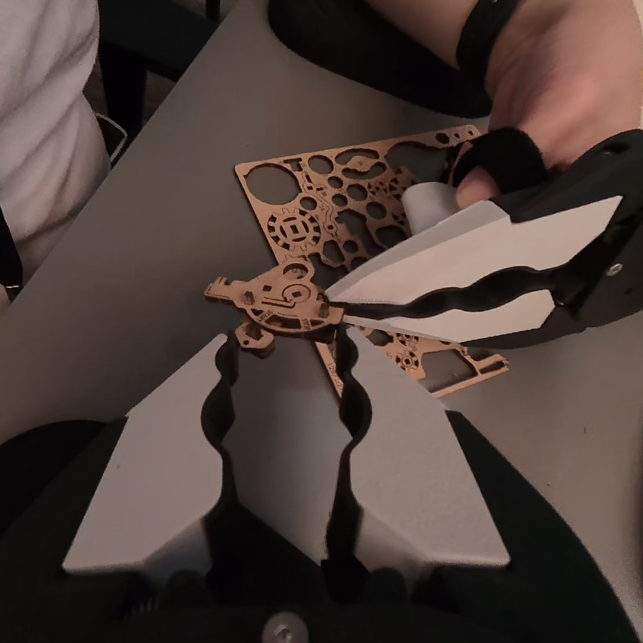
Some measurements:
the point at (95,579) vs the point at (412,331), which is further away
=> point at (412,331)
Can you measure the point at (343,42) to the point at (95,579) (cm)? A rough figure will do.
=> 33
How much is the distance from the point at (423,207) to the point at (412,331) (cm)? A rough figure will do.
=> 5
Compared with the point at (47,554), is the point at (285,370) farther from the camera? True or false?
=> True
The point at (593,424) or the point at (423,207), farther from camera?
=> point at (593,424)
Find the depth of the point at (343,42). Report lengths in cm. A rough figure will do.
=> 29
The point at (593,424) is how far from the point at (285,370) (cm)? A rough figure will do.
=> 17
